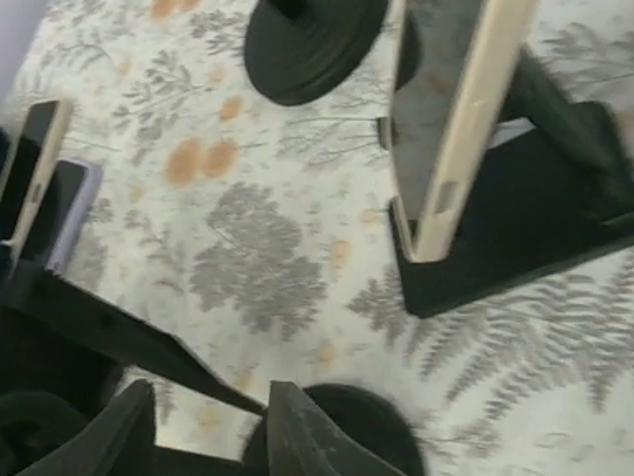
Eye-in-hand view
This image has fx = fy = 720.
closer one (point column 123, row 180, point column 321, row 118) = point column 321, row 118
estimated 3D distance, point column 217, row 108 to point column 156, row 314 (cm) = 15.8
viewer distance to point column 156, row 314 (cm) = 49.6
